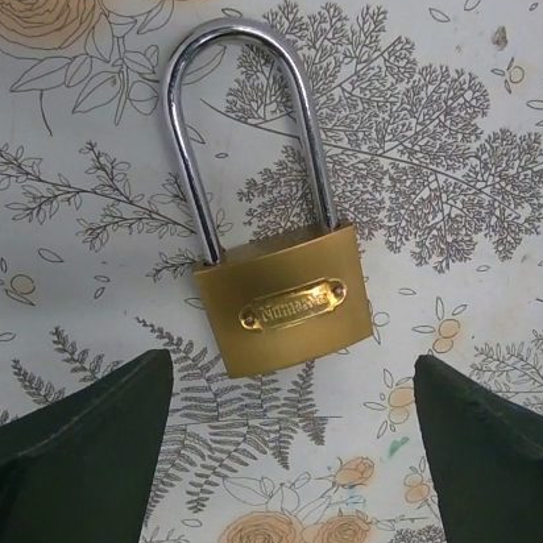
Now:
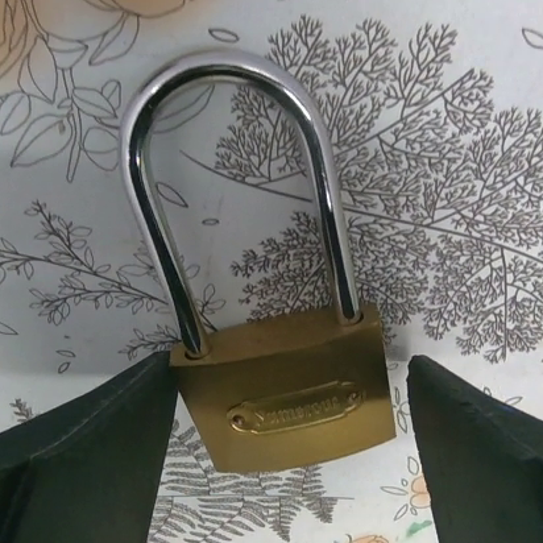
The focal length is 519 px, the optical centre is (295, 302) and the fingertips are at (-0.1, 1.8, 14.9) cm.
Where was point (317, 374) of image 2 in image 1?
[309, 271]
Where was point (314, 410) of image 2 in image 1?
[308, 304]
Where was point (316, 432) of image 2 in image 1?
[310, 327]
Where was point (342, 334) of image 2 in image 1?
[325, 236]
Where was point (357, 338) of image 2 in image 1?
[337, 237]
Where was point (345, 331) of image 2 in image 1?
[328, 234]
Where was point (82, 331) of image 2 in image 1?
[117, 256]
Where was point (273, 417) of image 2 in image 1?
[276, 312]
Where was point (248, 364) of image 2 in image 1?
[256, 265]
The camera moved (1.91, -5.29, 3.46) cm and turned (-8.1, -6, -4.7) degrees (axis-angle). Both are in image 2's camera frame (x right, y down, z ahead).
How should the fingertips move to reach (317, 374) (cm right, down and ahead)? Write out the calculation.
Same point in image 1: (309, 271)
Lens distortion: small
With the camera's turn undone = (309, 271) rotated by (8.1, 6, 4.7) degrees = (370, 199)
Disparity in y = 199 - 374 = -175 px
Pixels from centre = 199 - 302 = -103 px
Depth = (focal length * move down - pixels from centre * move ahead) / disparity = (519 * (-5.29) - (-103) * 3.46) / (-175) = (-2745.51 - (-356.38)) / (-175) = -2389.13 / (-175) = 13.7 cm
Right of the camera = (x - centre x) * depth / focal length = (317 - 295) * 13.7 / 519 = 0.6 cm
Down from the camera = (y - centre y) * depth / focal length = (374 - 302) * 13.7 / 519 = 1.9 cm
From the fingertips = (right, down, depth) - fingertips = (0.6, 1.9, 13.7) - (-0.1, 1.8, 14.9) = (0.7, 0.1, -1.2) cm
Would closing now pinch that exact spot? yes
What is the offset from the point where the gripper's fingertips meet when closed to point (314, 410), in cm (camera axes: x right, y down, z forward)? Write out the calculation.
Same point in image 1: (308, 304)
Lens distortion: small
With the camera's turn undone = (308, 304) rotated by (8.1, 6, 4.7) degrees = (366, 233)
Disparity in y = 233 - 410 = -177 px
Pixels from centre = 233 - 302 = -69 px
Depth = (focal length * move down - pixels from centre * move ahead) / disparity = (519 * (-5.29) - (-69) * 3.46) / (-177) = (-2745.51 - (-238.74)) / (-177) = -2506.77 / (-177) = 14.2 cm
Right of the camera = (x - centre x) * depth / focal length = (314 - 295) * 14.2 / 519 = 0.5 cm
Down from the camera = (y - centre y) * depth / focal length = (410 - 302) * 14.2 / 519 = 3.0 cm
From the fingertips = (right, down, depth) - fingertips = (0.5, 3.0, 14.2) - (-0.1, 1.8, 14.9) = (0.6, 1.2, -0.7) cm
Would closing now pinch that exact spot? yes
